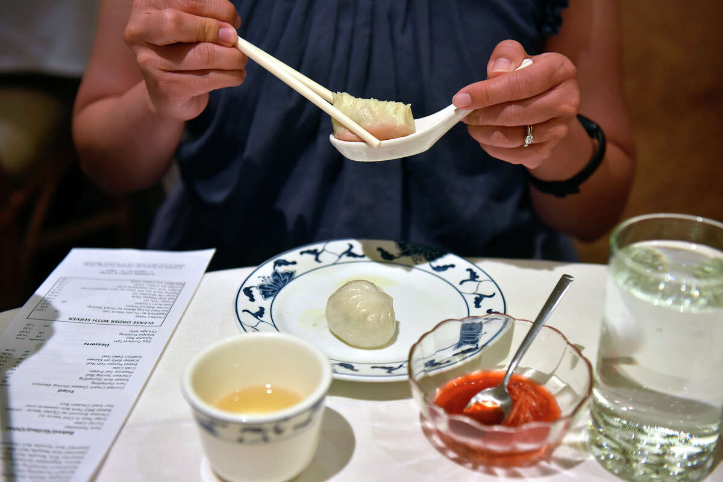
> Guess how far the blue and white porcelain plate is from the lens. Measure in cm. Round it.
59
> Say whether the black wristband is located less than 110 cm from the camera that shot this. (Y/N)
Y
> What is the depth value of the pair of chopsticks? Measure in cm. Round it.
53
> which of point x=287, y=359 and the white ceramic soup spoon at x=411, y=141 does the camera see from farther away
white ceramic soup spoon at x=411, y=141
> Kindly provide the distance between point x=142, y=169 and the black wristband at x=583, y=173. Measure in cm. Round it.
35
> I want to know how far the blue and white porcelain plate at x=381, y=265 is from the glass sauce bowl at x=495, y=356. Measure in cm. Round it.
13
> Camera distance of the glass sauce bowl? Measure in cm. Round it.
48
